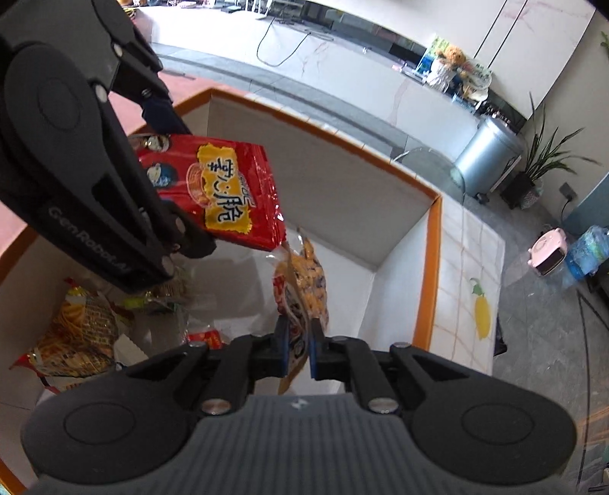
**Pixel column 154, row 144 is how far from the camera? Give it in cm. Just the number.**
14.0

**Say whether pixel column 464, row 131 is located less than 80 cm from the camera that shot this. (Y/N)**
N.

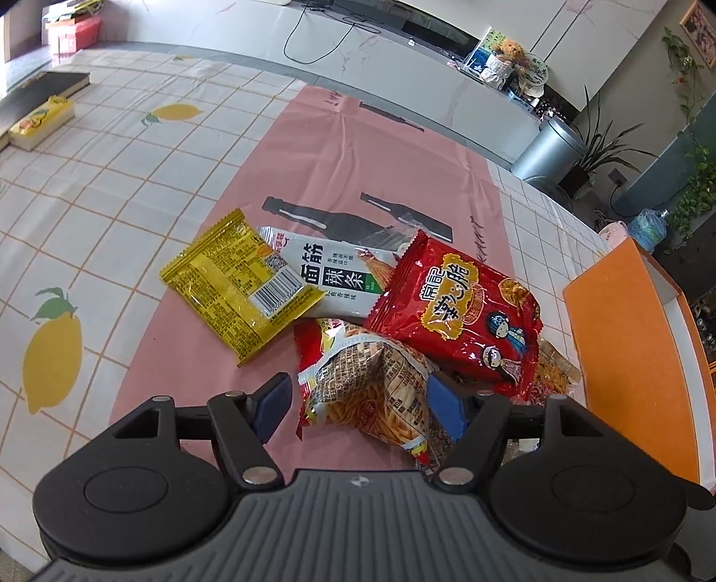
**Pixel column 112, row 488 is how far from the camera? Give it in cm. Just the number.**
4.5

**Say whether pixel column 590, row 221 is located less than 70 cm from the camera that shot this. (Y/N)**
N.

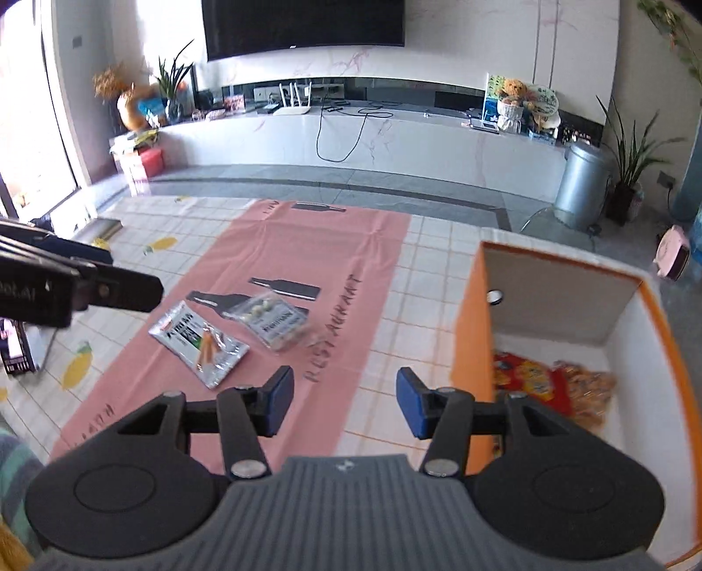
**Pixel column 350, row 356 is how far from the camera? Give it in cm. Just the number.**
33.7

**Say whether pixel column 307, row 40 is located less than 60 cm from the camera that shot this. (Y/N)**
N.

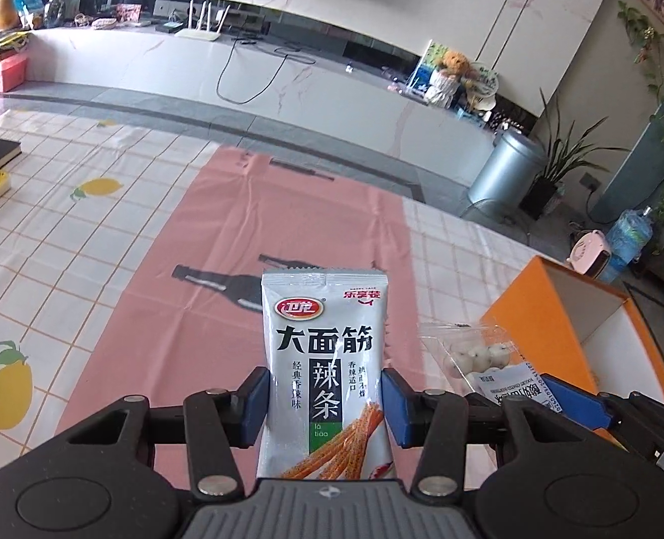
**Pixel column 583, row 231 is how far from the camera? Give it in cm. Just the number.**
202.1

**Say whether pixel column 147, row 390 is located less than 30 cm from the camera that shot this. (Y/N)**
Y.

